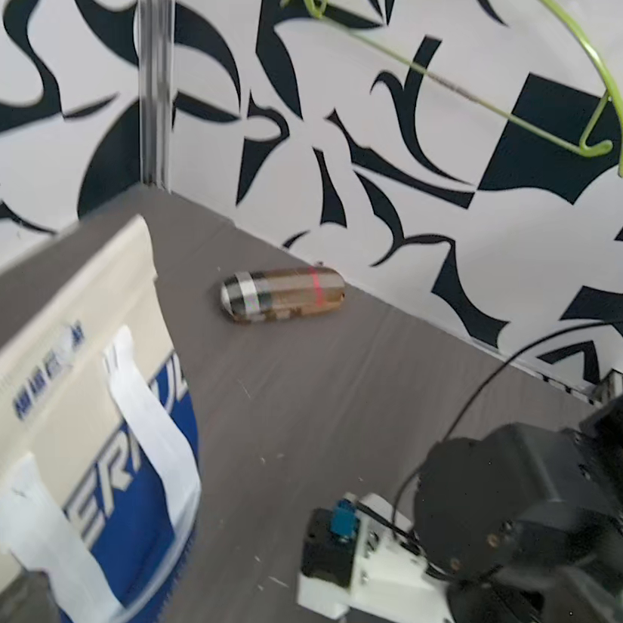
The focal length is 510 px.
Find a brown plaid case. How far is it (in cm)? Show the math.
Location: (282, 297)
Edge pixels: (217, 300), (346, 288)
Size in the image = √((346 - 217)² + (300 - 288)²) = 130 px
Actual size ≈ 16.7 cm
Distance from the camera = focal length × actual size / size in the image = 510 × 16.7 / 130 = 65.5 cm
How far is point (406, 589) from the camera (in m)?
0.27
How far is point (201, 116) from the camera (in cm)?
73.9
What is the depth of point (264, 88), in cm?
67.9
